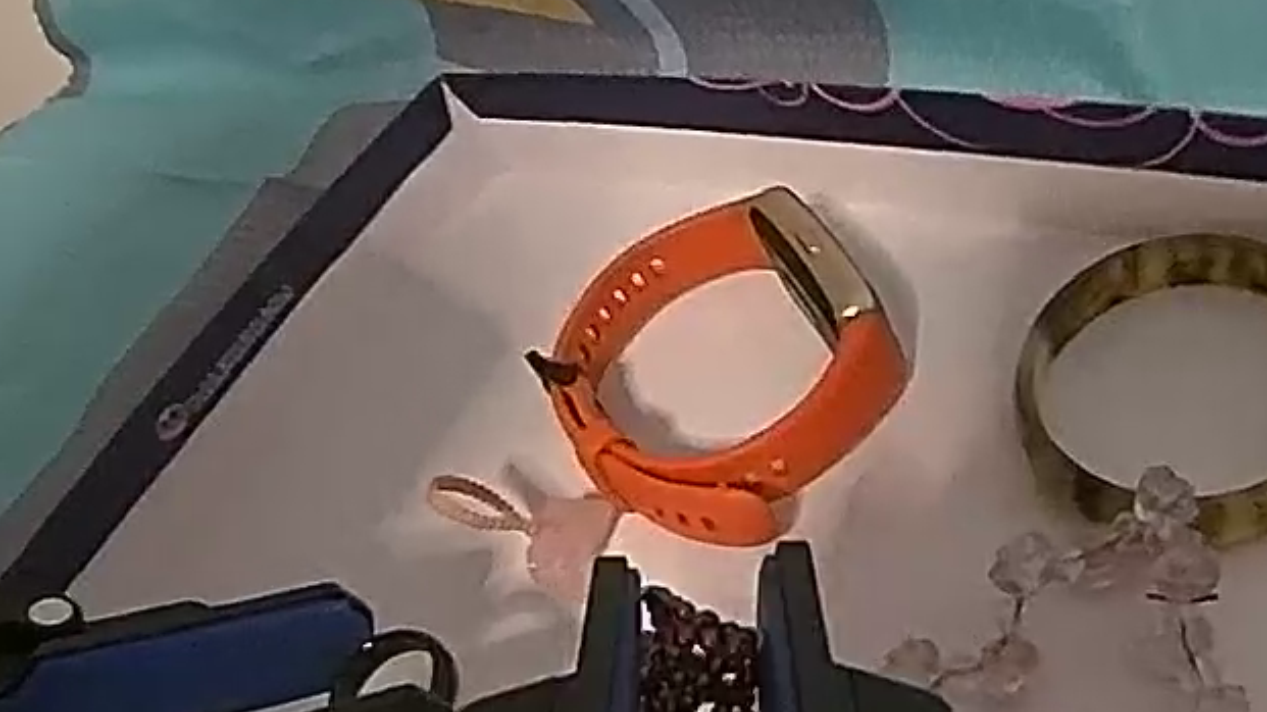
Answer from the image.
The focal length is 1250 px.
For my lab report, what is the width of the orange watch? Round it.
6cm
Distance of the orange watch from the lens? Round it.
20cm
